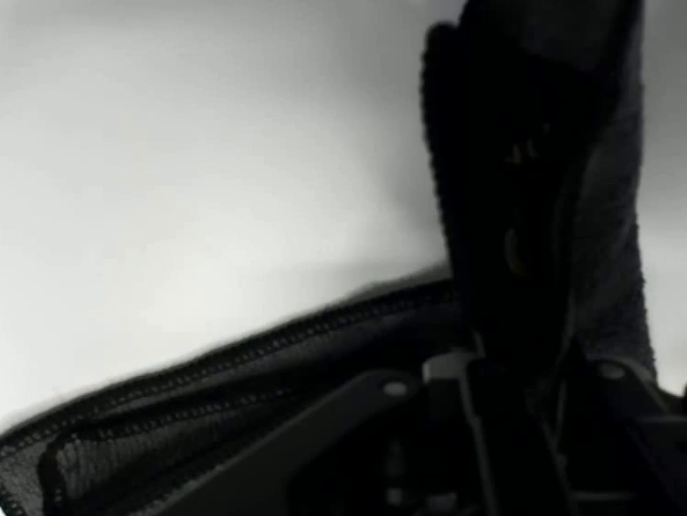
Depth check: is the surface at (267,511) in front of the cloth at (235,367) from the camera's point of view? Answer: Yep
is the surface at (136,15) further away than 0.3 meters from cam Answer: Nope
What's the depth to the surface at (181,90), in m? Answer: Maybe 0.182 meters.
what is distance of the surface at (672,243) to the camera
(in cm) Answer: Around 18.3 centimeters.
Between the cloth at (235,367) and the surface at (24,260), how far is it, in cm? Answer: It's about 6.6 centimeters.
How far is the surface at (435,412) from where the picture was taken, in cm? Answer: The depth is 12.1 centimeters.
